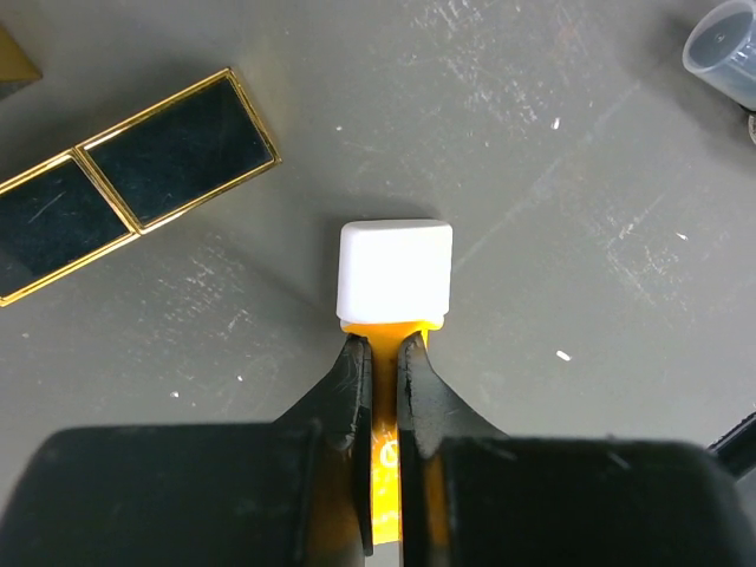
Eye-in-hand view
With a barrier placed midway between the white cap located at <395, 262> and the black-gold palette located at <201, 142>, which side of it in the image, left or right, would the arm reach to grab the black-gold palette?
Left
From the camera's viewpoint, would 'go right of the white cap located at <395, 262>' be a good hint for finding the black-gold palette?
No
